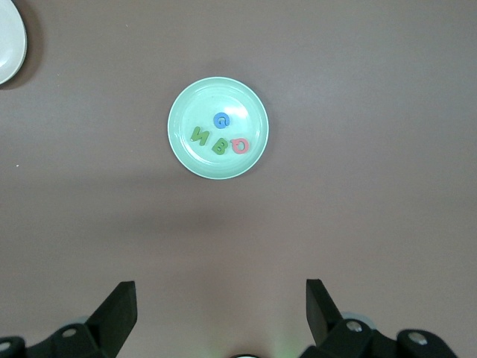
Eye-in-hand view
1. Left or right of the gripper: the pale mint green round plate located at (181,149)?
left
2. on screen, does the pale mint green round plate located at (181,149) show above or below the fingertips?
above
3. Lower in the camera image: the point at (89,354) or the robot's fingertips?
the point at (89,354)
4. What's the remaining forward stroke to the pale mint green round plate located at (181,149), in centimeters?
43.0cm
